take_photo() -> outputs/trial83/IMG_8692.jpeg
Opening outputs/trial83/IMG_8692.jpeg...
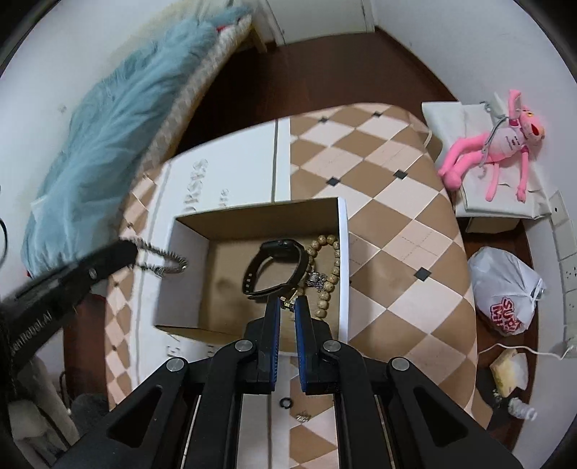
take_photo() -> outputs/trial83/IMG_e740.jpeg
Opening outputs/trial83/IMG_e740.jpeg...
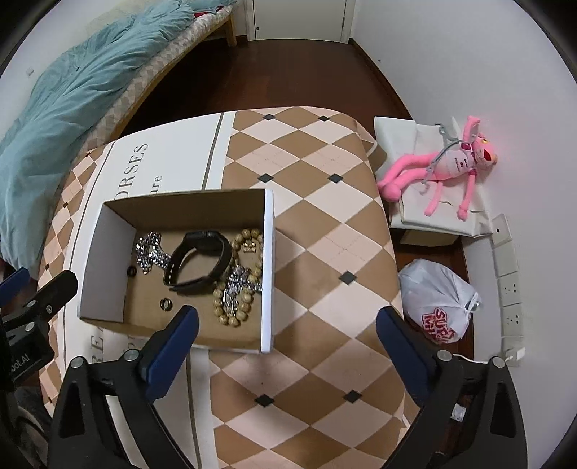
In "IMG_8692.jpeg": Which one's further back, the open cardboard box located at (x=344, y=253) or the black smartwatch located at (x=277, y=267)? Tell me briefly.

The black smartwatch.

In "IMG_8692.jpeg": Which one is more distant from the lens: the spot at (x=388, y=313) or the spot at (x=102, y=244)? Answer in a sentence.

The spot at (x=102, y=244) is deeper.

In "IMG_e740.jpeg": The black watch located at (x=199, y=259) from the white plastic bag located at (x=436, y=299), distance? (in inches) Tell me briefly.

About 22.5 in apart.

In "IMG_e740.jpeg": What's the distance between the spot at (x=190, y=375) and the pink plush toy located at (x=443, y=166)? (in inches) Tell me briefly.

Looks like 29.4 in.

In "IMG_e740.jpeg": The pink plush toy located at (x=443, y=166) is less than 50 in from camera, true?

Yes.

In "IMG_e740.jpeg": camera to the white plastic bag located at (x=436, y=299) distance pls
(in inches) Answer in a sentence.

I'd say 19.1 in.

